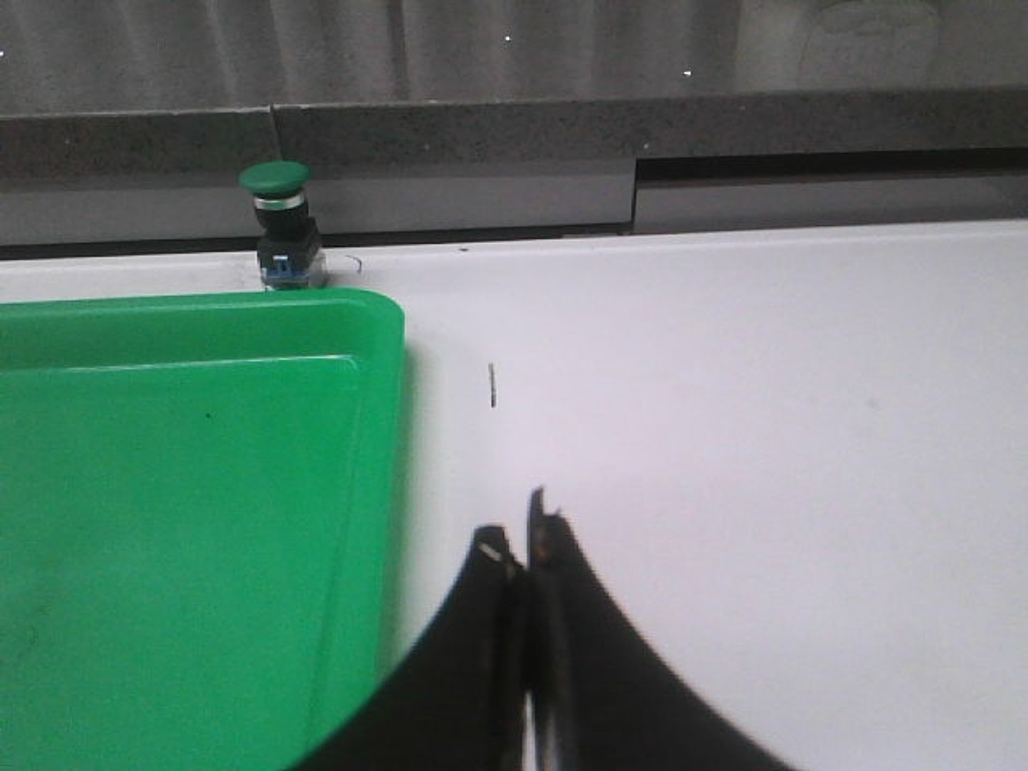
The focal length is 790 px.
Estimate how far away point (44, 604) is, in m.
0.284
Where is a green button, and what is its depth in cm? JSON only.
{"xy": [277, 177], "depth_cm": 43.8}
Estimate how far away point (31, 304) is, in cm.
41.0
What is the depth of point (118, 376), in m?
0.406
